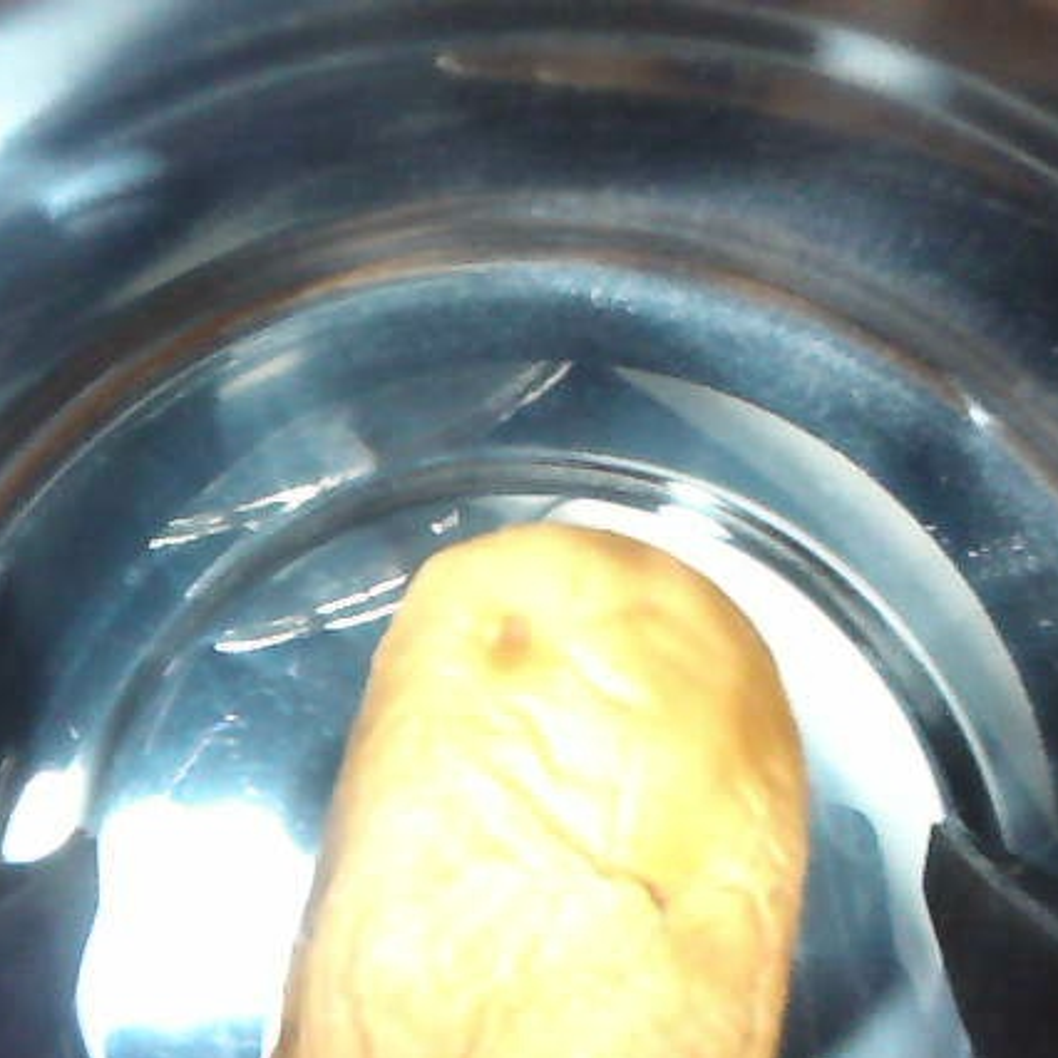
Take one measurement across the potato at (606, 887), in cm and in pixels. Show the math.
Real size ≈ 4.5 cm
Opposite edges: (329, 844), (795, 917)
Size in the image = sqrt((795 - 329)^2 + (917 - 844)^2) = 472 px
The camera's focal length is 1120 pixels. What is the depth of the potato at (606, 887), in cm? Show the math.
Distance from the camera = focal length * real size / size in the image = 1120 * 4.5 / 472 = 10.7 cm
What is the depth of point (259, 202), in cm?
11.6
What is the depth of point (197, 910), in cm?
15.7
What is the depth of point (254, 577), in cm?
15.8
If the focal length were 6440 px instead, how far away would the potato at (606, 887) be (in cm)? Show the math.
Distance from the camera = focal length * real size / size in the image = 6440 * 4.5 / 472 = 61.4 cm
